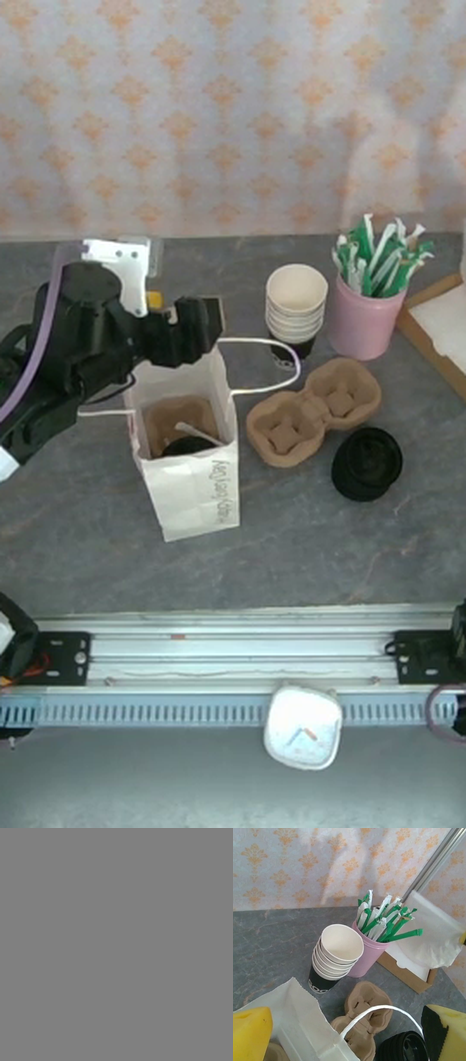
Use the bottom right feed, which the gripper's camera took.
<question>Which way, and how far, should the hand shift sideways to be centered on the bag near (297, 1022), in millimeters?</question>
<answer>Left by 54 mm</answer>
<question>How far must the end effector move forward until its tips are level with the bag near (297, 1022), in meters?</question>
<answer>Approximately 0.09 m</answer>
